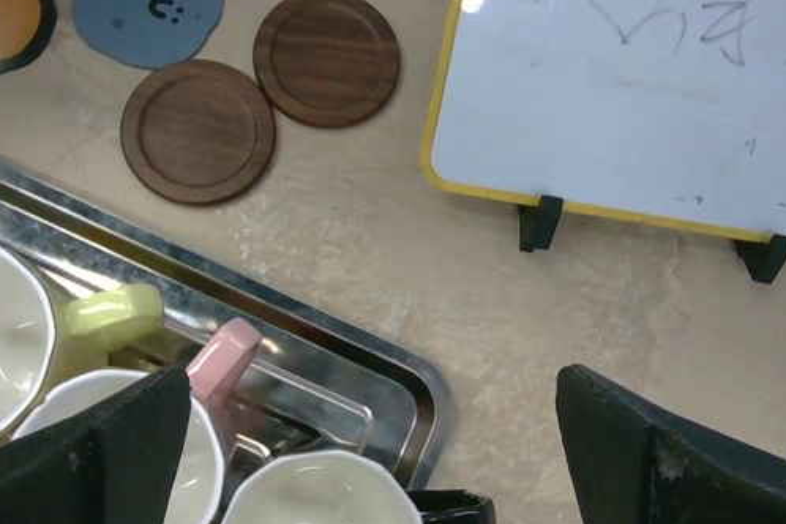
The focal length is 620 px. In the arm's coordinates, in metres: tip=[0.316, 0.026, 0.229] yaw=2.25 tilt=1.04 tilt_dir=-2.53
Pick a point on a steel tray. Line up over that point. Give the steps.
Steel tray: pixel (352, 348)
Going straight down, the gripper lands at: (335, 392)
Error right in the image ≈ 0.009 m
Error up in the image ≈ 0.024 m
Image right, in the arm's axes = (cos(yaw), sin(yaw)) = (cos(2.25), sin(2.25)) = (-0.628, 0.778)
Image up, in the arm's axes = (-sin(yaw), cos(yaw)) = (-0.778, -0.628)
Move = error right · image right + error up · image up = 0.009 · (-0.628, 0.778) + 0.024 · (-0.778, -0.628) = (-0.024, -0.008) m
Goal = tip + move = (0.316, 0.026) + (-0.024, -0.008) = (0.292, 0.018) m
Distance to move = √((-0.024)² + (-0.008)²) = 0.025 m
Lined up to begin with (within 0.02 m)? 0.025 ≥ 0.02, so no
